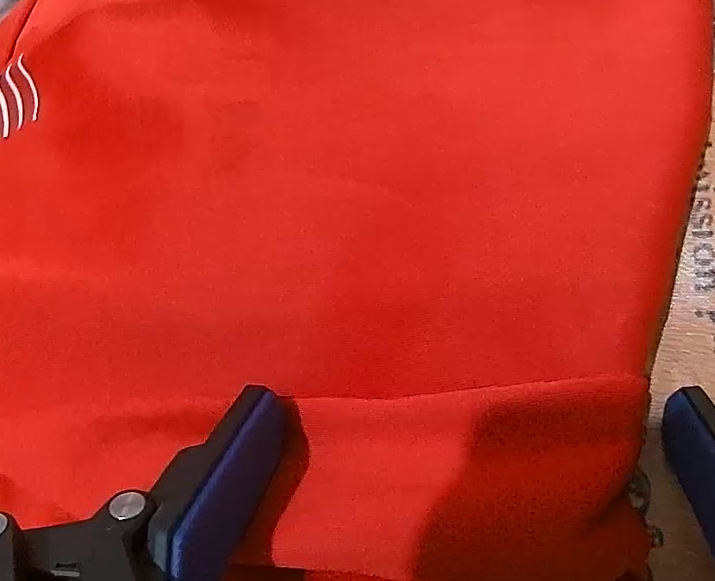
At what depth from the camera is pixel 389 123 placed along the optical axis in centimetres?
12.7

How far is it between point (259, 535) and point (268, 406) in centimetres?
2.6

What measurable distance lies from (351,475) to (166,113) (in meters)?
0.115

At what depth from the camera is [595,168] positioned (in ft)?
0.355

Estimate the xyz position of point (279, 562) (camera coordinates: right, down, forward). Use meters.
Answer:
(-0.017, 0.052, 0.092)

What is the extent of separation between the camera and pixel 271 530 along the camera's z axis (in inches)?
3.78

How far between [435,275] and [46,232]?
123 mm

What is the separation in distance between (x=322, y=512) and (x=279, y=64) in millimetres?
116

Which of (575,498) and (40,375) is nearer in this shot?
(575,498)

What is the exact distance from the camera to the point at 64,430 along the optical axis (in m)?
0.122

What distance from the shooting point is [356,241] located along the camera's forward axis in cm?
11.8

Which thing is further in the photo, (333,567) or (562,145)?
(562,145)

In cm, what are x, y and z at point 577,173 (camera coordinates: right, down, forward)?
(4.9, -2.6, 10.9)

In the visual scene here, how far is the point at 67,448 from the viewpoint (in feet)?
0.392

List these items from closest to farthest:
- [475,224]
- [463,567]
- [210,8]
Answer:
1. [463,567]
2. [475,224]
3. [210,8]

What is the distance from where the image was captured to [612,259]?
0.327 feet

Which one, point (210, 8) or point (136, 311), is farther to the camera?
point (210, 8)

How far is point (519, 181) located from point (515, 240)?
0.015 m

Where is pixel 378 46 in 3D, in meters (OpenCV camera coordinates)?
(0.004, -0.067, 0.136)

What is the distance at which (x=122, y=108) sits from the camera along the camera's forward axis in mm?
152

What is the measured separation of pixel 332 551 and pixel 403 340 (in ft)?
0.148

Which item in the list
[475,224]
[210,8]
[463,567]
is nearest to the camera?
[463,567]

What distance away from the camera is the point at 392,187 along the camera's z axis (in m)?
0.121
